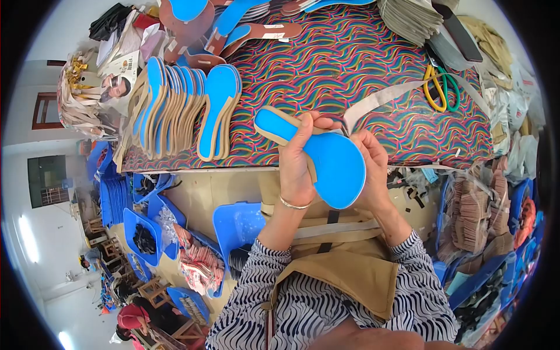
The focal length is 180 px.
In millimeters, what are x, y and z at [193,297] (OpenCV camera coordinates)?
(-929, 1367, 1445)

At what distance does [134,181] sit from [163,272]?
1385 mm

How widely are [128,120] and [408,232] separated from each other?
94.2cm

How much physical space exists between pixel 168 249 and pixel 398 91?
6.402 ft

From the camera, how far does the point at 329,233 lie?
1.297 feet

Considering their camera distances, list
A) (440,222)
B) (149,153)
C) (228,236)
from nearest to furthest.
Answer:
1. (149,153)
2. (440,222)
3. (228,236)

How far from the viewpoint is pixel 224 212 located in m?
1.14

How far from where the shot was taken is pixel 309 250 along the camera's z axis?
1.244 feet

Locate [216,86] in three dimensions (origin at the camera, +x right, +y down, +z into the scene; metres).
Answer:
(-0.138, -0.191, 0.348)

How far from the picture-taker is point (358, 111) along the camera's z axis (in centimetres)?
28.4

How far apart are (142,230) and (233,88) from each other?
177.8cm

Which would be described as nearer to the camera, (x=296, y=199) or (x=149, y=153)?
(x=296, y=199)

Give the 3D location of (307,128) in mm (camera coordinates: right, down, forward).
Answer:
(42, -63, 250)

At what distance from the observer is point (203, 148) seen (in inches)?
15.17

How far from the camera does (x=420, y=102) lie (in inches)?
10.11

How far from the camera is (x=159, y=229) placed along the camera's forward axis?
128.0cm

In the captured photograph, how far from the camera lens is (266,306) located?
207 mm

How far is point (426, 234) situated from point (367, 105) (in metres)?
1.05

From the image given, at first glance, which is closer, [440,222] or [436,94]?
[436,94]

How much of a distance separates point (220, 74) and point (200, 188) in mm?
1168

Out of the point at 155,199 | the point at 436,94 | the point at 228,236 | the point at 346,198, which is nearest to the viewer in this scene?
the point at 346,198

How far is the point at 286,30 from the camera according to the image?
1.053ft

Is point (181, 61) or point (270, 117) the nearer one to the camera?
point (270, 117)
